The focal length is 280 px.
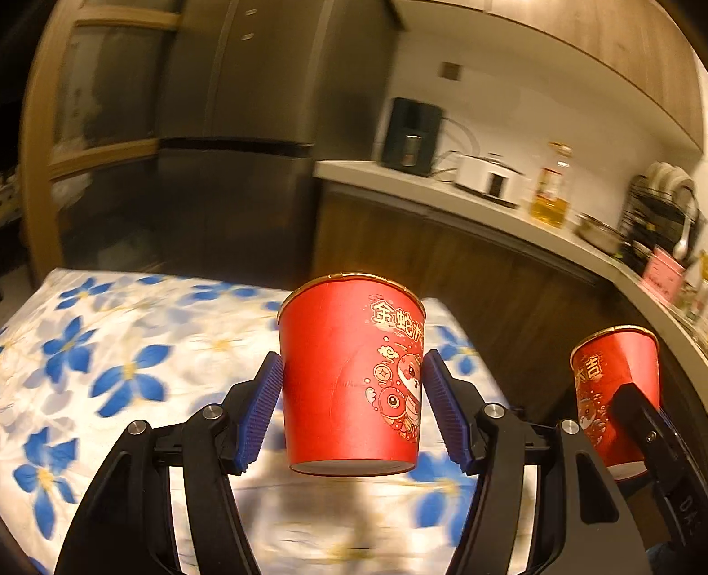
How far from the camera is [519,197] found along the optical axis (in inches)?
34.58

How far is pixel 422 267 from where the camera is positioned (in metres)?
0.805

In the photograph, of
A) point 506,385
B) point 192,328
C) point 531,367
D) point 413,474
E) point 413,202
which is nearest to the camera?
point 413,474

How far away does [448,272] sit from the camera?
784 millimetres

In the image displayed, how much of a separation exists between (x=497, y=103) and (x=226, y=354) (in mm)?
1357

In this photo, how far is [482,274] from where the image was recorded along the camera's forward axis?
29.45 inches

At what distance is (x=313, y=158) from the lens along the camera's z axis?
0.733 meters

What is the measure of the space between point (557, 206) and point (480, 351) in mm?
644

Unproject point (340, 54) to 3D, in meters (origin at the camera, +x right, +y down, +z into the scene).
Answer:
(-0.039, -0.678, 0.596)

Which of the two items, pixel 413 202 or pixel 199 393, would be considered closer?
pixel 199 393

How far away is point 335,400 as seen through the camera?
0.306 ft

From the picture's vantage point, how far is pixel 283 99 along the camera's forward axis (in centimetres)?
59.3

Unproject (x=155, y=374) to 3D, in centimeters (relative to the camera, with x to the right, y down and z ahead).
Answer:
(-19.8, 8.6, 21.6)

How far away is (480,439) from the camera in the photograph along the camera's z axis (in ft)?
0.214

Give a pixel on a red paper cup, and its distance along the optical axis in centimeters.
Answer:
(350, 382), 9.7 centimeters

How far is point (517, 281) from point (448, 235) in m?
0.254

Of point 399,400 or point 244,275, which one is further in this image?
point 244,275

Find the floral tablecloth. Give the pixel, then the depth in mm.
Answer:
[130, 356], 221 mm

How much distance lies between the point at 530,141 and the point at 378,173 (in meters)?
0.836
